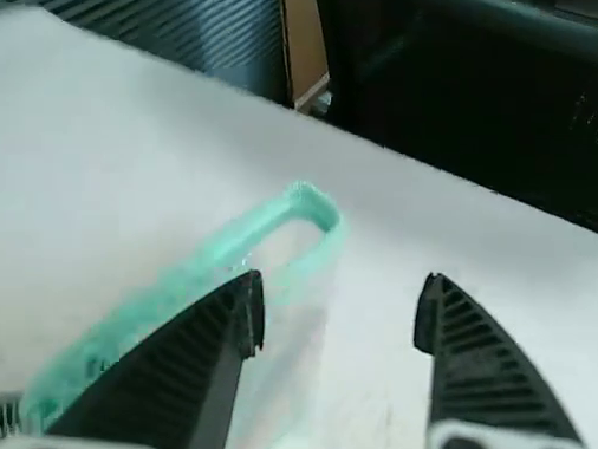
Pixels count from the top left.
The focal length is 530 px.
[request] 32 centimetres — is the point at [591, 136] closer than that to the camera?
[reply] no
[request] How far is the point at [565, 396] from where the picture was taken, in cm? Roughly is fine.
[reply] The point at [565, 396] sits about 38 centimetres away.
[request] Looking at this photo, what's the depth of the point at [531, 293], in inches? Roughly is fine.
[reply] Around 17 inches.
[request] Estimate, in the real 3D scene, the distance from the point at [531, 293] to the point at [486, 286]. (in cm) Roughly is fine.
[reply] They're about 4 centimetres apart.
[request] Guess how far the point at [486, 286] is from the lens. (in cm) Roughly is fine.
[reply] Depth: 43 centimetres.
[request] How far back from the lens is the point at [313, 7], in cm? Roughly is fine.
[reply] 117 centimetres, roughly.
